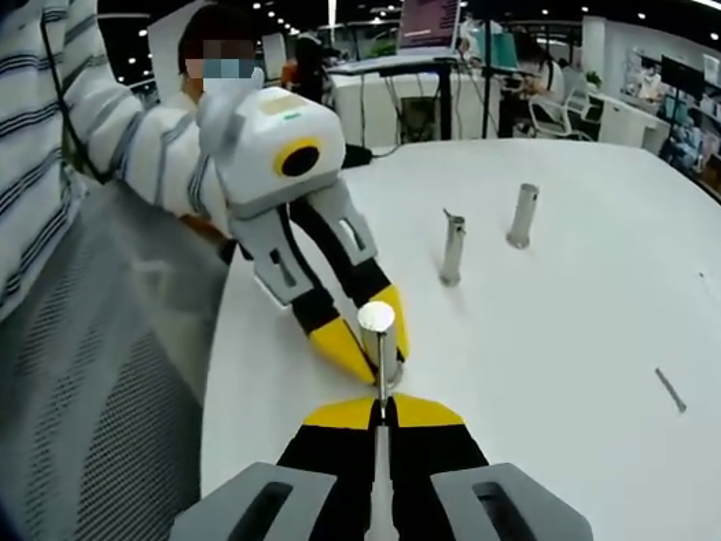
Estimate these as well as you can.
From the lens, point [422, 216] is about 12.9 inches away.
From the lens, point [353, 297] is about 7.4 inches away.
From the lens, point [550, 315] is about 8.0 inches away.
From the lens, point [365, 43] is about 151.0 inches away.
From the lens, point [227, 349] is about 8.6 inches away.
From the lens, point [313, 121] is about 5.2 inches away.
